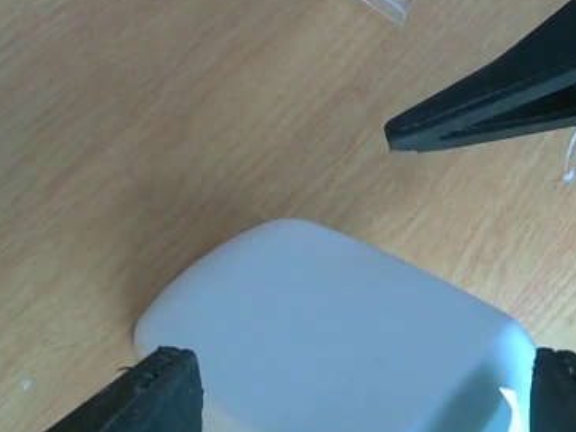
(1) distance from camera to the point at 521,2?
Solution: Looks like 35.0 cm.
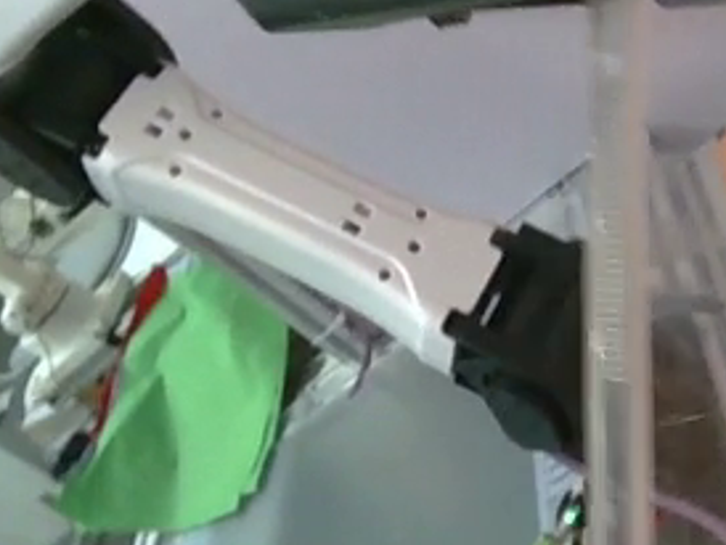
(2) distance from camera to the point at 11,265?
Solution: Looks like 134.1 cm.
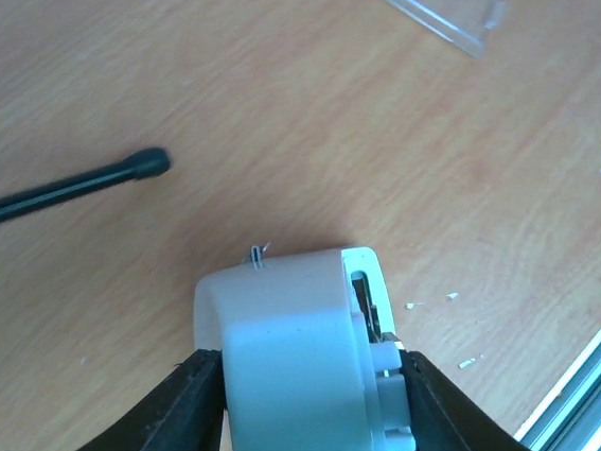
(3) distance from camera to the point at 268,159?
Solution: Looks like 28.3 cm.
